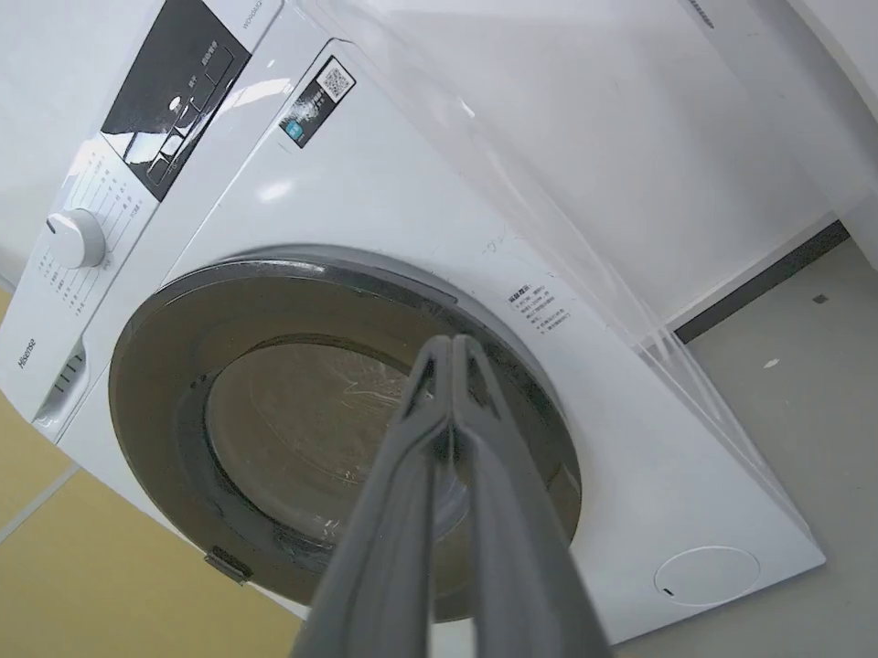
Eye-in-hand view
Input: The round white knob less wide than 0.11 m? (Y/N)
Output: Y.
